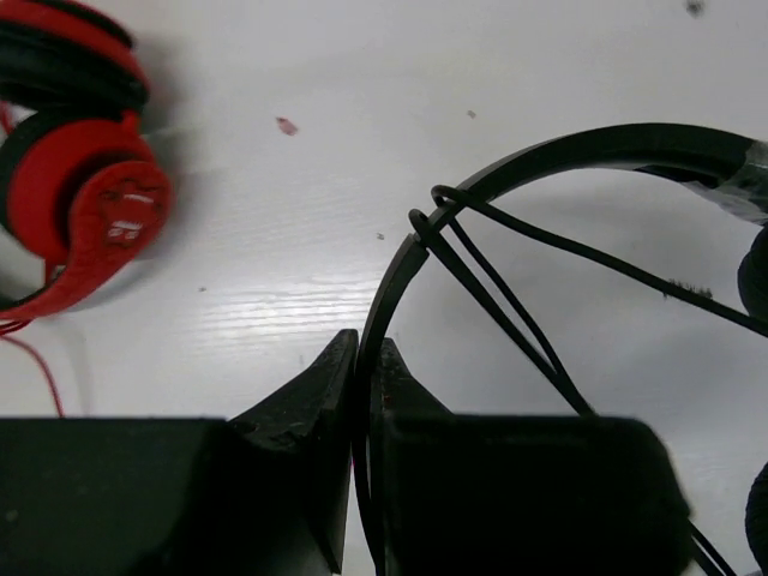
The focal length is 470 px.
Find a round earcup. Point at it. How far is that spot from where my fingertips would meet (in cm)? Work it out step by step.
Where the fingertips would meet: at (364, 345), depth ≈ 14.9 cm
Round earcup: at (60, 147), depth ≈ 22.9 cm
Ahead = object depth − fingertip depth = 22.9 − 14.9 = 8.0 cm
Right of the fingertips ≈ -15.3 cm
Down from the fingertips ≈ -8.8 cm
Distance = √(ahead² + right² + down²) = √(8.0² + (-15.3)² + (-8.8)²) = 19.4 cm
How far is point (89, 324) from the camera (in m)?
0.32
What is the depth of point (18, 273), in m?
0.32
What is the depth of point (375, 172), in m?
0.29
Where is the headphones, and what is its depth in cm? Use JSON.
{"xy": [87, 195], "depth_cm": 23.3}
